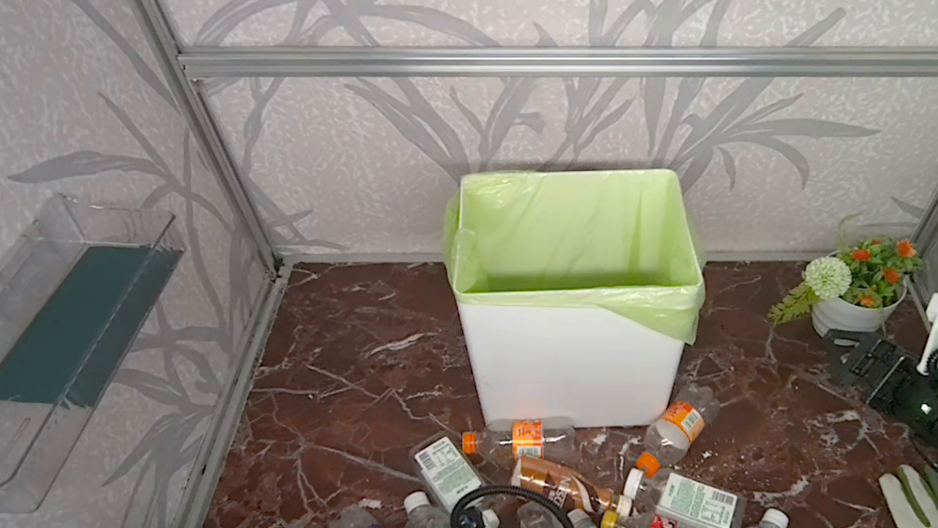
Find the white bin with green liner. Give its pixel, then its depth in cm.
(580, 293), 76.6 cm
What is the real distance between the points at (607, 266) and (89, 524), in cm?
74.9
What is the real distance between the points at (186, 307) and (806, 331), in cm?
99.4
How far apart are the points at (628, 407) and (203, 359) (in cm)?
67.7
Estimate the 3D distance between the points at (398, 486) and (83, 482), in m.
0.374
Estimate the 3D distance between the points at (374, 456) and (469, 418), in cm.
14.7
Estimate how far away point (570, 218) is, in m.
0.951
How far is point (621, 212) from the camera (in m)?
0.955
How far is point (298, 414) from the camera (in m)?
1.033
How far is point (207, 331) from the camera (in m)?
1.093
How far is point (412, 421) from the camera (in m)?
1.027
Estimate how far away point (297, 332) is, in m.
1.141
